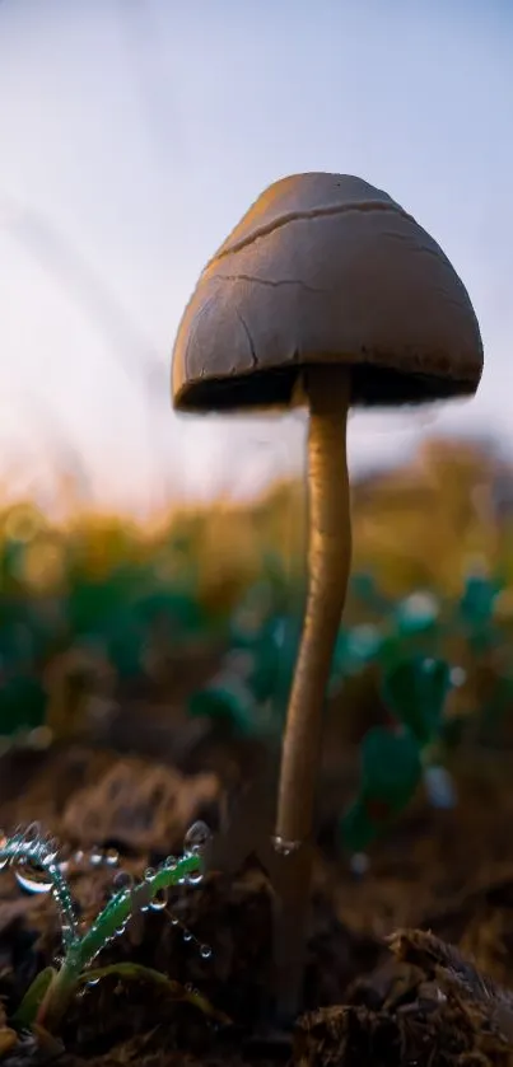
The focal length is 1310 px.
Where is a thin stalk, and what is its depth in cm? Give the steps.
Pixel: (311, 661)
Endpoints: (285, 1007), (336, 371)
Size in the image = sqrt((336 - 285)**2 + (1007 - 371)**2) = 638 px
True size ~ 4.9 cm
Depth = focal length * true size / size in the image = 1310 * 4.9 / 638 = 10.1 cm
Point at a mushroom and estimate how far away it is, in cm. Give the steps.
Pixel: (325, 351)
Endpoints: (299, 936), (337, 179)
Size in the image = sqrt((337 - 299)**2 + (936 - 179)**2) = 758 px
True size ~ 5.4 cm
Depth = focal length * true size / size in the image = 1310 * 5.4 / 758 = 9.3 cm
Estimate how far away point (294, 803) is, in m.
0.100
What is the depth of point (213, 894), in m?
0.099
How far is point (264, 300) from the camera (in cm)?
9.0
